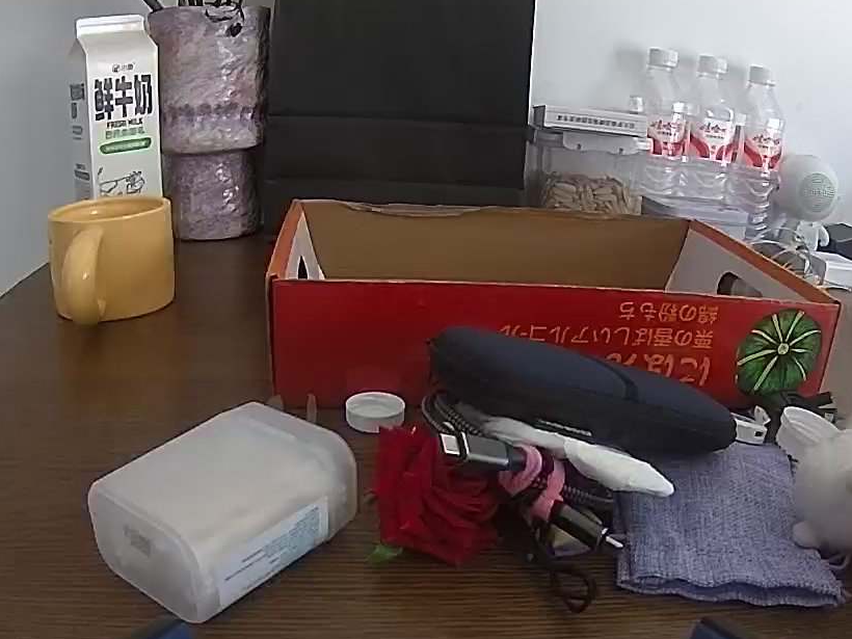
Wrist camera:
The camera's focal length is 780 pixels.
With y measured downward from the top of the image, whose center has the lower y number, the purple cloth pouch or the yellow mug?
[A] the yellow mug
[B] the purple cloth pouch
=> A
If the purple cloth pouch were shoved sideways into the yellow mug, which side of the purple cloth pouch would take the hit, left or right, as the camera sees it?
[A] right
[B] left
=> B
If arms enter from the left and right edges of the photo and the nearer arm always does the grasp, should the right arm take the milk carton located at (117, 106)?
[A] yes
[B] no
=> B
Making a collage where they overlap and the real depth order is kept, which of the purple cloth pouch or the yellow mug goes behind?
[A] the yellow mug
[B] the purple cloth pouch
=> A
